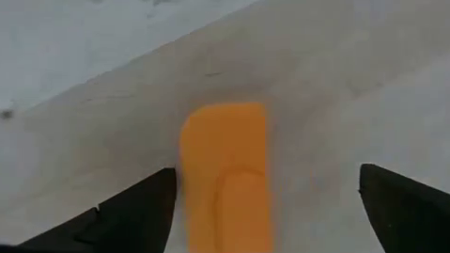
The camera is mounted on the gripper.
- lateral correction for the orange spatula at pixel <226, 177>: left
